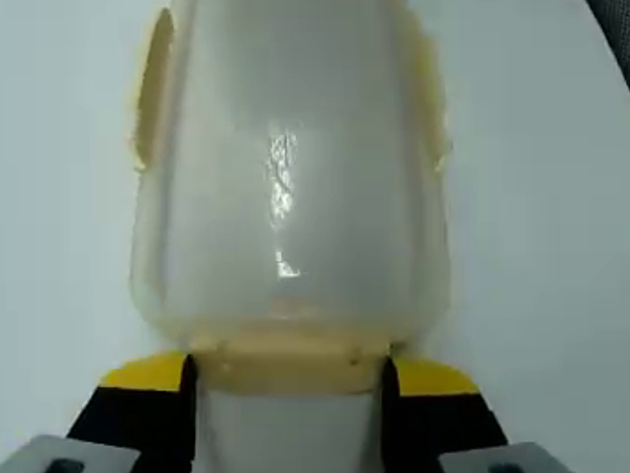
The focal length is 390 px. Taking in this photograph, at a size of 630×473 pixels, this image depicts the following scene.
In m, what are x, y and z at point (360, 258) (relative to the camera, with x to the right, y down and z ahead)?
(0.016, 0.008, 0.133)

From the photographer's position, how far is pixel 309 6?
150 millimetres

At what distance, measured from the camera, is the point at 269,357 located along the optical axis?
11.4 centimetres

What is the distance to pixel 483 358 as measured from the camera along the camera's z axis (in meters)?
0.136

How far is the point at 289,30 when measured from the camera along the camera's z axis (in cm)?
14.7

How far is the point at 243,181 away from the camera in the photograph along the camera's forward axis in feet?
0.435

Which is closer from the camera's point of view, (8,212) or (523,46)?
(8,212)

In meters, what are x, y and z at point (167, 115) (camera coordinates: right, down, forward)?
(-0.058, -0.046, 0.138)

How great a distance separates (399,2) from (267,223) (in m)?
0.125

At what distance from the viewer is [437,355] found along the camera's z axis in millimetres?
135

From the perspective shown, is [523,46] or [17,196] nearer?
[17,196]

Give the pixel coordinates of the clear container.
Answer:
[289, 165]

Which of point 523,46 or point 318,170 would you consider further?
point 523,46

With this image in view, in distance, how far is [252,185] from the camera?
0.132 m

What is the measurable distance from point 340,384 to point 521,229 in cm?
9.5

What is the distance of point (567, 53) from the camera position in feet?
0.543

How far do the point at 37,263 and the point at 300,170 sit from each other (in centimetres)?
11.4

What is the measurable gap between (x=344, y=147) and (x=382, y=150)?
0.015 metres
